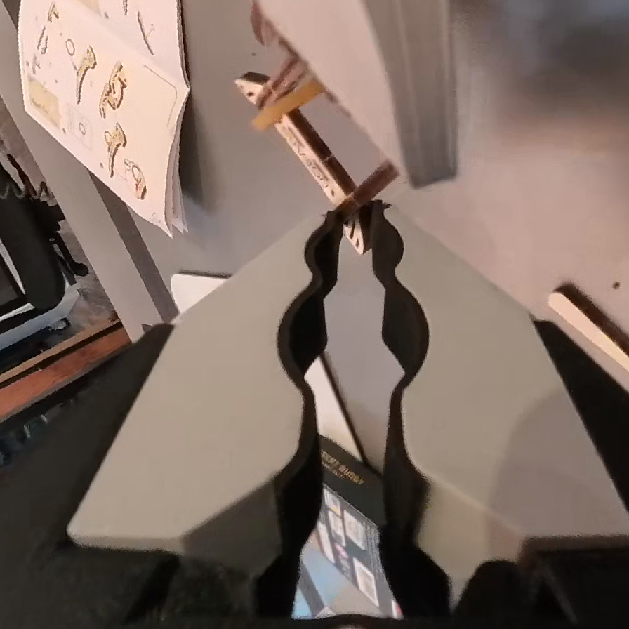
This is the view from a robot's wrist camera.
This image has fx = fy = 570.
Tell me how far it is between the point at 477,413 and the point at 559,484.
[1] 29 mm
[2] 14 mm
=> [2] 14 mm
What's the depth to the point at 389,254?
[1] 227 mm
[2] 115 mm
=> [2] 115 mm
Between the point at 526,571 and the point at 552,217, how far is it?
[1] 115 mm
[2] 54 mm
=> [1] 115 mm
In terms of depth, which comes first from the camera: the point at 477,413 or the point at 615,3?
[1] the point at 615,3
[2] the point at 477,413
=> [2] the point at 477,413
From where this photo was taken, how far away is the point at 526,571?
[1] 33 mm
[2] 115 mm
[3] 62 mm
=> [3] 62 mm
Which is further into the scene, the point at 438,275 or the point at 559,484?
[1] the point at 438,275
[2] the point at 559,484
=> [1] the point at 438,275
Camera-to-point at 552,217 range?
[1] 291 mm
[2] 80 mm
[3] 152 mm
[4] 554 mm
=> [3] 152 mm
